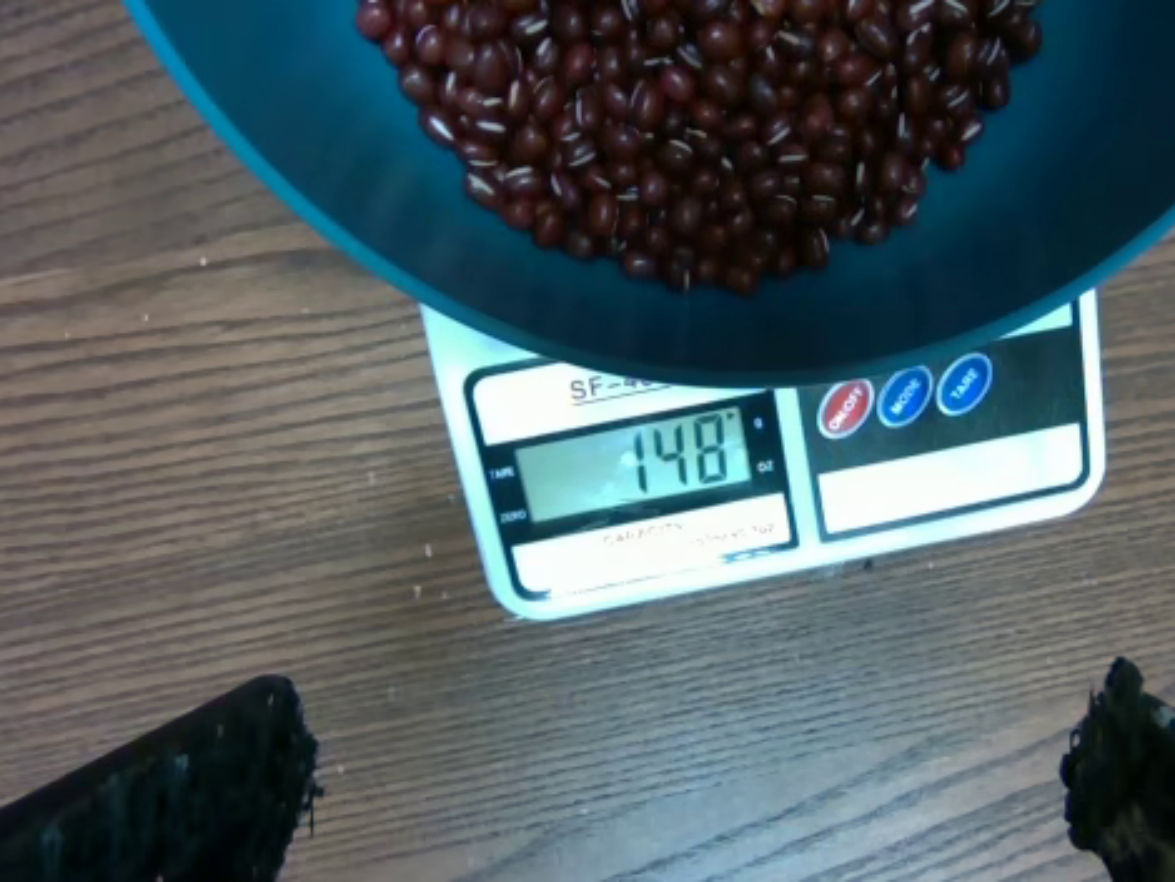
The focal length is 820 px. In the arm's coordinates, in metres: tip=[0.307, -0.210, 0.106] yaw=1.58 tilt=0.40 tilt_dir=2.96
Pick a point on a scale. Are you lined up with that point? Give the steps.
Scale: pixel (652, 489)
Spot straight below the gripper: (672, 552)
Offset right in the picture ≈ -0.005 m
Offset up in the picture ≈ 0.015 m
Picture right, in the arm's axes = (cos(yaw), sin(yaw)) = (cos(1.58), sin(1.58)) = (-0.009, 1.000)
Picture up, in the arm's axes = (-sin(yaw), cos(yaw)) = (-1.000, -0.009)
Move = offset right × picture right + offset up × picture up = -0.005 × (-0.009, 1.000) + 0.015 × (-1.000, -0.009) = (-0.015, -0.005) m
Goal = tip + move = (0.307, -0.210) + (-0.015, -0.005) = (0.292, -0.215) m
Distance to move = √((-0.015)² + (-0.005)²) = 0.016 m
Lined up (within 0.02 m)? 0.016 < 0.02, so yes
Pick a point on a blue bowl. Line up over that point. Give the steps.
Blue bowl: pixel (1161, 81)
Spot straight below the gripper: (672, 552)
Offset right in the picture ≈ 0.073 m
Offset up in the picture ≈ 0.087 m
Picture right, in the arm's axes = (cos(yaw), sin(yaw)) = (cos(1.58), sin(1.58)) = (-0.009, 1.000)
Picture up, in the arm's axes = (-sin(yaw), cos(yaw)) = (-1.000, -0.009)
Move = offset right × picture right + offset up × picture up = 0.073 × (-0.009, 1.000) + 0.087 × (-1.000, -0.009) = (-0.088, 0.072) m
Goal = tip + move = (0.307, -0.210) + (-0.088, 0.072) = (0.219, -0.138) m
Distance to move = √((-0.088)² + 0.072²) = 0.114 m
Lined up before the move (within 0.02 m)? 0.114 ≥ 0.02, so no
